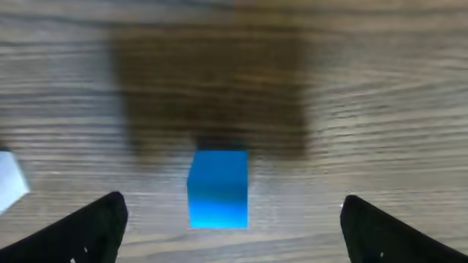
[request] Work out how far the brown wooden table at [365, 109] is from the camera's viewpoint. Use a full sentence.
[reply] In this image, the depth of the brown wooden table at [365, 109] is roughly 11.0 cm.
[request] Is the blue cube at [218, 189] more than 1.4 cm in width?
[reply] yes
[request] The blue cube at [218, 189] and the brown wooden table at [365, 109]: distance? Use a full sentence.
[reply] As the crow flies, the blue cube at [218, 189] to the brown wooden table at [365, 109] is 7.7 cm.
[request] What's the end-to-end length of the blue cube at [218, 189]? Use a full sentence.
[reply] The estimate for the length of the blue cube at [218, 189] is 3.6 cm.
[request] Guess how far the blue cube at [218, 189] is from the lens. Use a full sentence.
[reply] Along the camera's viewing axis, the blue cube at [218, 189] is 9.9 cm out.
